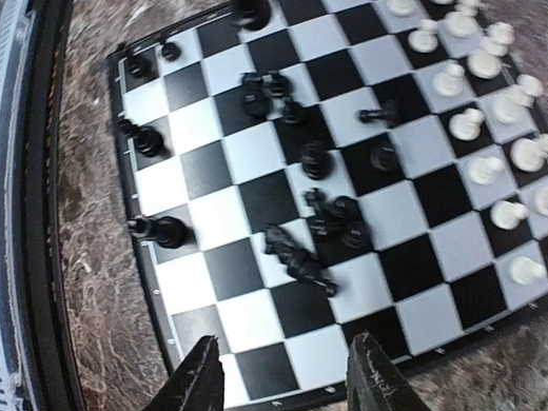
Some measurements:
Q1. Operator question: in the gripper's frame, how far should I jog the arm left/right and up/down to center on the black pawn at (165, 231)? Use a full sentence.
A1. Move the gripper 2.7 inches to the left and 1.2 inches down.

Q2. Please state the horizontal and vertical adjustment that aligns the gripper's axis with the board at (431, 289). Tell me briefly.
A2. It's 3.2 inches to the right and 2.0 inches down.

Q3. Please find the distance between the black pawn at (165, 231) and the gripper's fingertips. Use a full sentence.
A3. Right now, the black pawn at (165, 231) is 5.0 inches from the gripper tips.

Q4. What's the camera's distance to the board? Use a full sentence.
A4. The z-distance from the camera to the board is 7.2 inches.

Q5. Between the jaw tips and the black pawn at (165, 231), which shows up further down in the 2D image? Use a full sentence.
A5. The jaw tips are further down in the 2D image.

